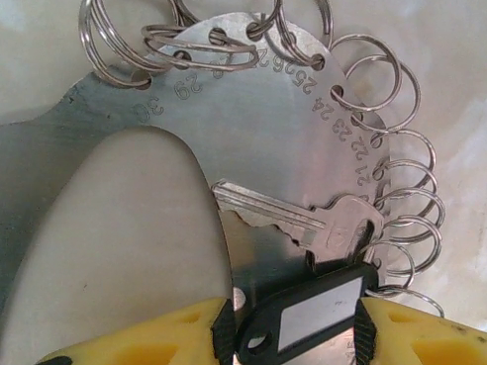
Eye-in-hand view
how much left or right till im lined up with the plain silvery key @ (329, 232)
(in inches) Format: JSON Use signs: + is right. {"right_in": 0.4}
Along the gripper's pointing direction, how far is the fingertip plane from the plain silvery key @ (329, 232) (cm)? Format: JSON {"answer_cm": 2.7}
